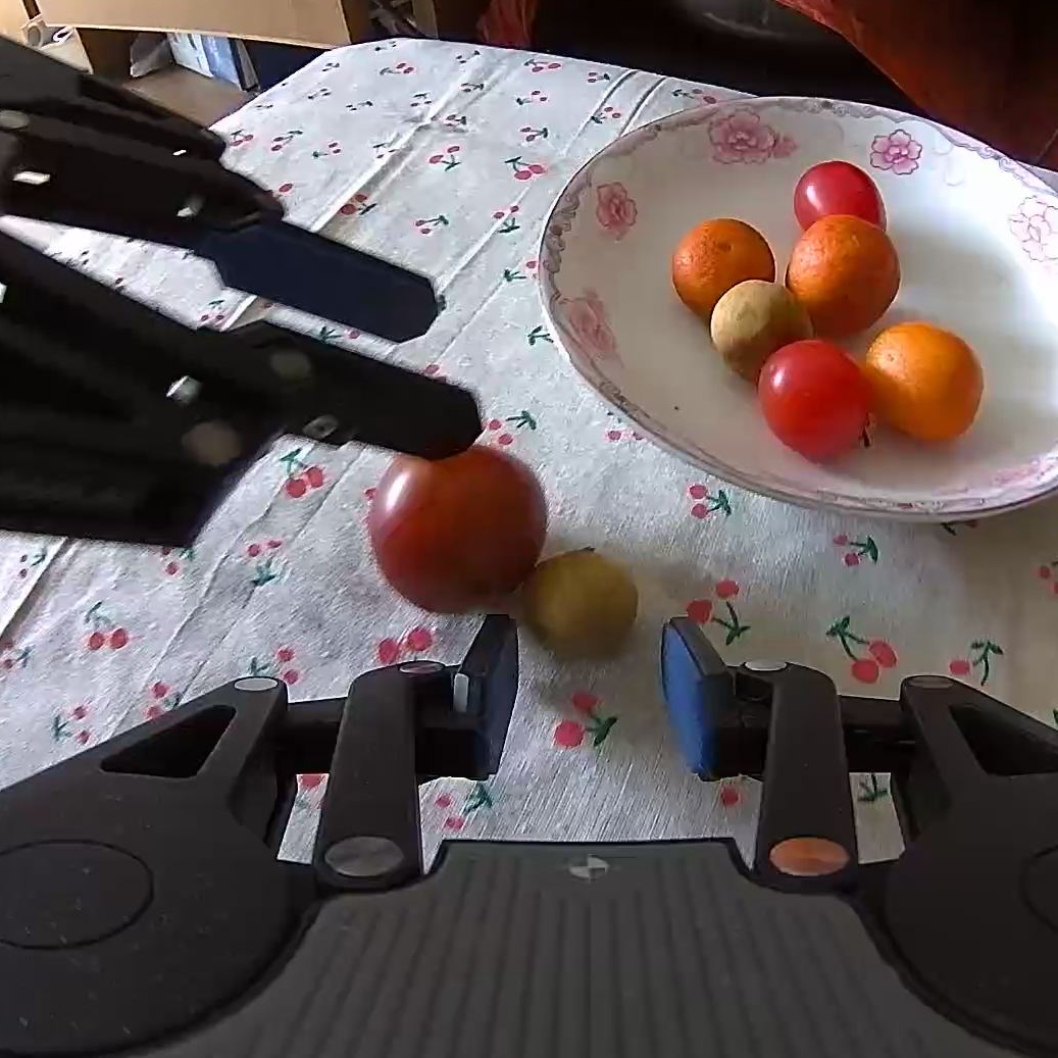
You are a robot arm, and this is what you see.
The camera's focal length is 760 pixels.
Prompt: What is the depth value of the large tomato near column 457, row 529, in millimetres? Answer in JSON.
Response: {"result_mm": 158}

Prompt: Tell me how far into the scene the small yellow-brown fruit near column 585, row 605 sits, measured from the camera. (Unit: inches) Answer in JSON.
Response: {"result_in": 6.3}

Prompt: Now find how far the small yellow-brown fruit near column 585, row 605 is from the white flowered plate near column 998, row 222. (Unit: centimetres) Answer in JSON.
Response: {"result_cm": 19.9}

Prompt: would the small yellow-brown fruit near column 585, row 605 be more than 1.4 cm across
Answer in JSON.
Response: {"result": true}

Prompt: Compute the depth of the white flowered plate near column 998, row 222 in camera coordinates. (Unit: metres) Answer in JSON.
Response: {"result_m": 0.233}

